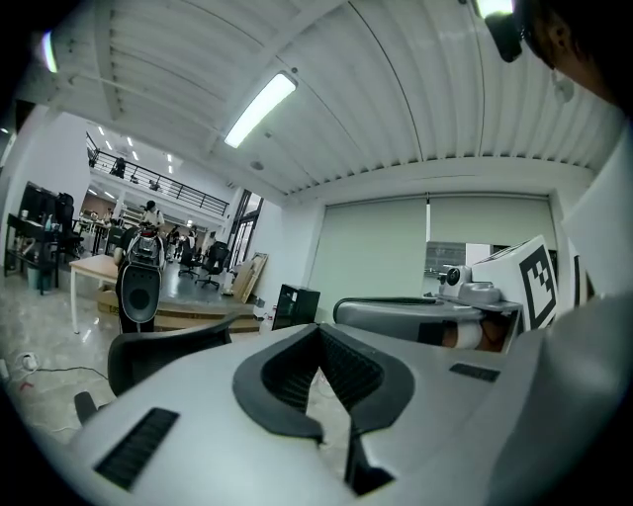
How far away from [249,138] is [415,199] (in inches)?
98.15

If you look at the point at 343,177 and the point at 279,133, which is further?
the point at 343,177

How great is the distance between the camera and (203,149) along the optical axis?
184.8 cm

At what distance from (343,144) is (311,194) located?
47.69 inches

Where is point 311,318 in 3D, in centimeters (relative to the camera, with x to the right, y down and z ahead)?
(-7.9, 91.0, 193.0)

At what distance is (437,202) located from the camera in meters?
1.613

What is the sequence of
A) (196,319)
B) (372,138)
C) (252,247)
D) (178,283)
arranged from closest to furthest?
(372,138) → (196,319) → (178,283) → (252,247)

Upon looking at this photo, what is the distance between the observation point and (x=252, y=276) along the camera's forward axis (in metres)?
3.337

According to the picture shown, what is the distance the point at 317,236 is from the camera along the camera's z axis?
2.712 m

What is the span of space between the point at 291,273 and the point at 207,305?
5.588 ft

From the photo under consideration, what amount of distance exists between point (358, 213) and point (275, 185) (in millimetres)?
1829

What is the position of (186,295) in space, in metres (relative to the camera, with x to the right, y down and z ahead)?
(-2.606, 0.860, 2.366)

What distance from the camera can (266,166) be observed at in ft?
7.653

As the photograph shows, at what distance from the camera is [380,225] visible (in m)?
2.072

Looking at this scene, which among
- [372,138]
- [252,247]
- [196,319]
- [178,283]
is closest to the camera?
[372,138]

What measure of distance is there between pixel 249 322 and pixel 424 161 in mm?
3798

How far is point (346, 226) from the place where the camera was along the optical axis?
2436 millimetres

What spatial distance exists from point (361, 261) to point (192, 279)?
4342 millimetres

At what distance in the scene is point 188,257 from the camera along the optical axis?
11.754ft

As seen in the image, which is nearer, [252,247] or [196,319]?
[196,319]

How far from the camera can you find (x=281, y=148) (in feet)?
6.158

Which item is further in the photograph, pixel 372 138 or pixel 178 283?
pixel 178 283

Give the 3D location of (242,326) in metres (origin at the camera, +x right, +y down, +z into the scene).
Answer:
(-1.300, 1.313, 2.309)
